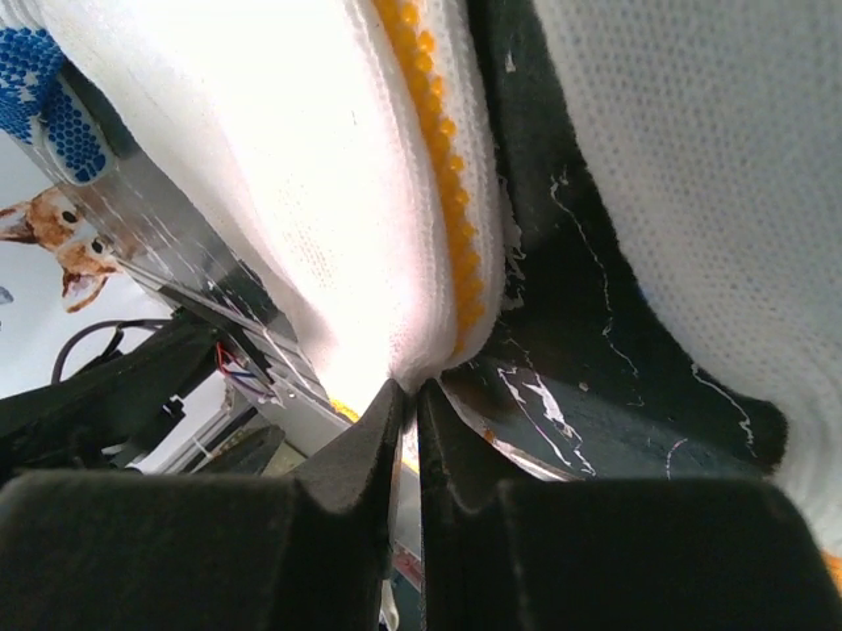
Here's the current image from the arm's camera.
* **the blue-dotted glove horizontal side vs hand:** left
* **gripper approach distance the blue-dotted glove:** 4.1in
